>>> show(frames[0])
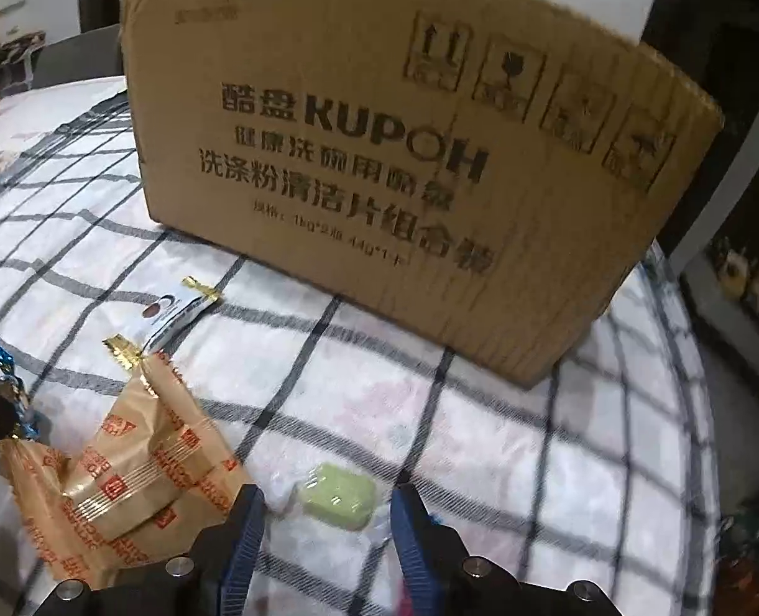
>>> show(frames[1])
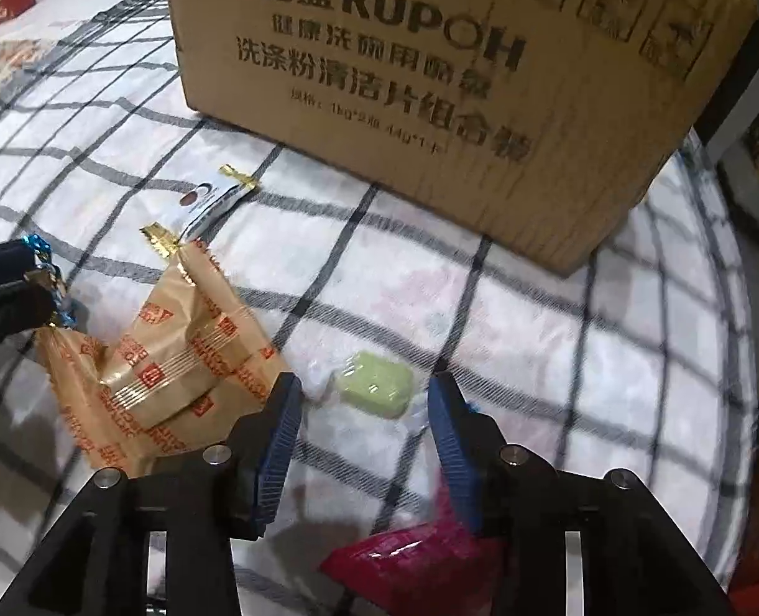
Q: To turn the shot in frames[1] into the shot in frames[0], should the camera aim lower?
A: no
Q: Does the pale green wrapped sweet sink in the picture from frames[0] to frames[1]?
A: no
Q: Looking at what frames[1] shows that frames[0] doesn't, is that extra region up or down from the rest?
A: down
